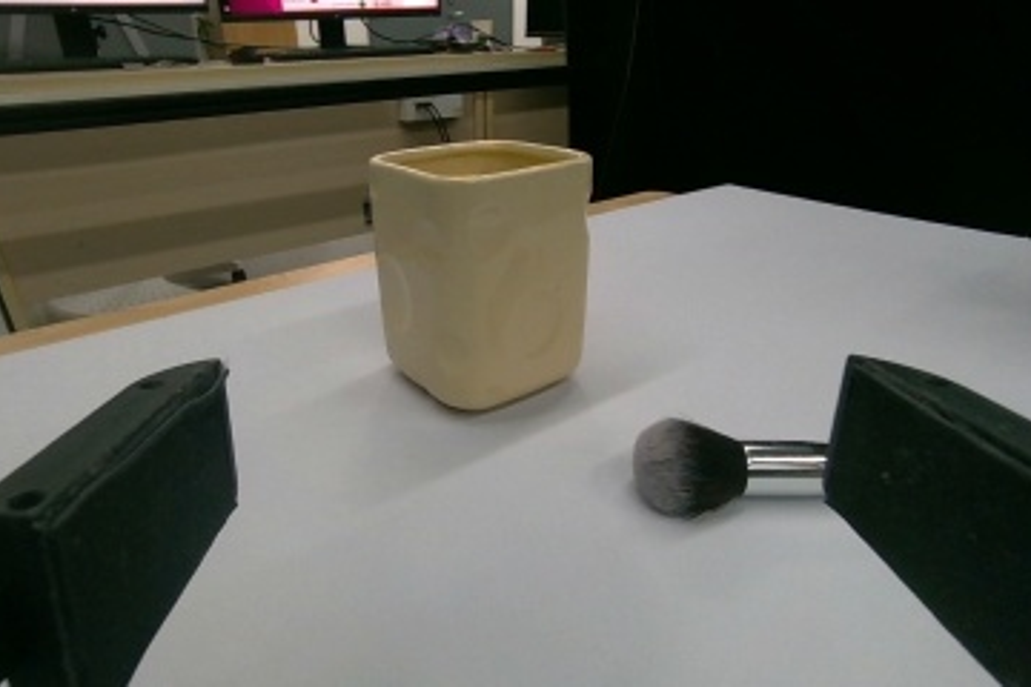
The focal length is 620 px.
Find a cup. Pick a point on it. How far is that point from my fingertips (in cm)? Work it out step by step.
Where the fingertips would meet: pixel (515, 384), depth ≈ 11.4 cm
Cup: pixel (479, 267), depth ≈ 25.2 cm
Ahead = object depth − fingertip depth = 25.2 − 11.4 = 13.8 cm
Right of the fingertips ≈ -0.3 cm
Down from the fingertips ≈ -3.8 cm
Straight-line distance = √(ahead² + right² + down²) = √(13.8² + (-0.3)² + (-3.8)²) = 14.3 cm
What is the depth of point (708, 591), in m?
0.195
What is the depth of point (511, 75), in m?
1.332
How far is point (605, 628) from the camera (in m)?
0.184
